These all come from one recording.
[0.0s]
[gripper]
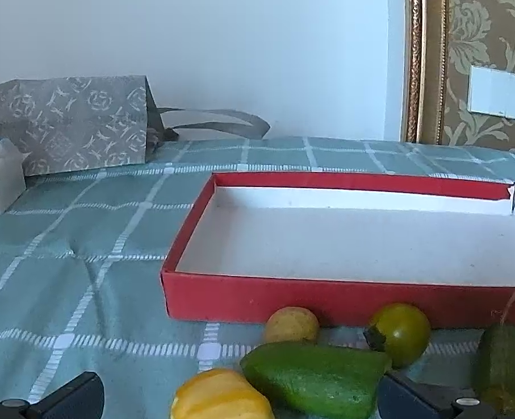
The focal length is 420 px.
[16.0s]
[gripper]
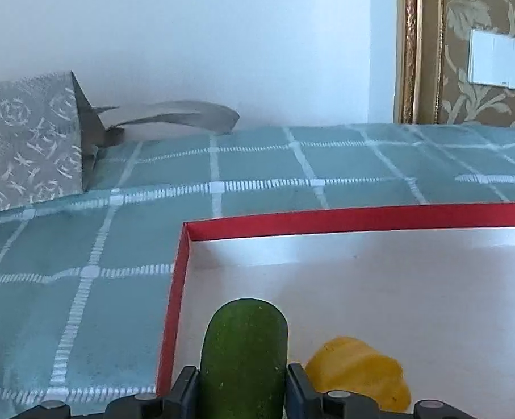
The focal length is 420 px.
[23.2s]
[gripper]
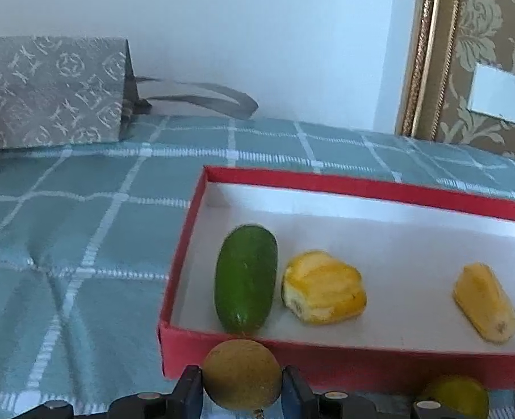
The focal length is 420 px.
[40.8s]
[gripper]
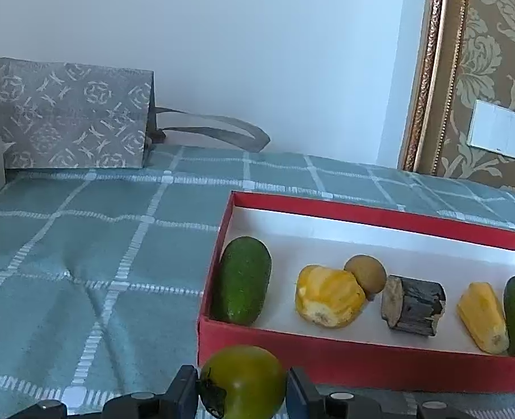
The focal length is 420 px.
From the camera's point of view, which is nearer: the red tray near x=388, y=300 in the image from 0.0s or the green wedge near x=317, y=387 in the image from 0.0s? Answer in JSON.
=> {"answer": "green wedge"}
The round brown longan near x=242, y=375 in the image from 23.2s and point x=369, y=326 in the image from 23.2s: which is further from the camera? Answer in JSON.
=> {"answer": "point x=369, y=326 in the image from 23.2s"}
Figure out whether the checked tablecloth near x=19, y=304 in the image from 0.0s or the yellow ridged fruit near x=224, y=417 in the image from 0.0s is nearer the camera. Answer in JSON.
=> {"answer": "yellow ridged fruit"}
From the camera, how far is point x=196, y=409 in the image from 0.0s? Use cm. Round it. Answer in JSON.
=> {"answer_cm": 16}
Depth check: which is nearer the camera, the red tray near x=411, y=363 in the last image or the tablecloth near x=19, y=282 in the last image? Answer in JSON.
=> {"answer": "red tray"}
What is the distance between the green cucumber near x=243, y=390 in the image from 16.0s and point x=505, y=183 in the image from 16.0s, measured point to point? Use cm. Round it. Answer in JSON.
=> {"answer_cm": 39}
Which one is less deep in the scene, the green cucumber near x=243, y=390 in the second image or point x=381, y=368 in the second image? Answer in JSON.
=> {"answer": "green cucumber near x=243, y=390 in the second image"}
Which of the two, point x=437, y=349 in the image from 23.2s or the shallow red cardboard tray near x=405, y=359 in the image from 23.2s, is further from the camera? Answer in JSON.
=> {"answer": "point x=437, y=349 in the image from 23.2s"}
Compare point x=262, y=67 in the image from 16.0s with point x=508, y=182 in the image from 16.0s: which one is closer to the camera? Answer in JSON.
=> {"answer": "point x=508, y=182 in the image from 16.0s"}
